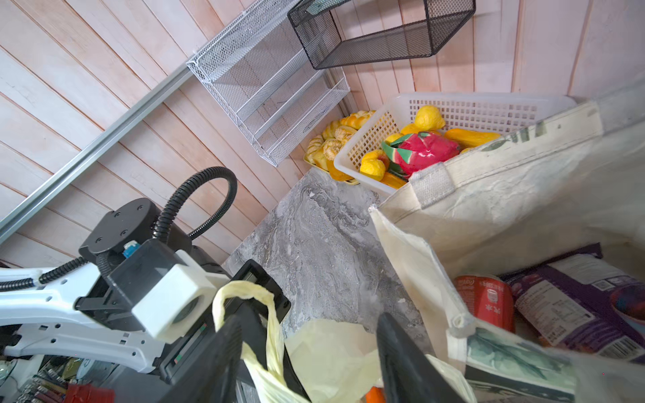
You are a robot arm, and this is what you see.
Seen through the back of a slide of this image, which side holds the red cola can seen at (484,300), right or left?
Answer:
left
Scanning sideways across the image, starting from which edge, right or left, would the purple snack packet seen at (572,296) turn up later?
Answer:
left
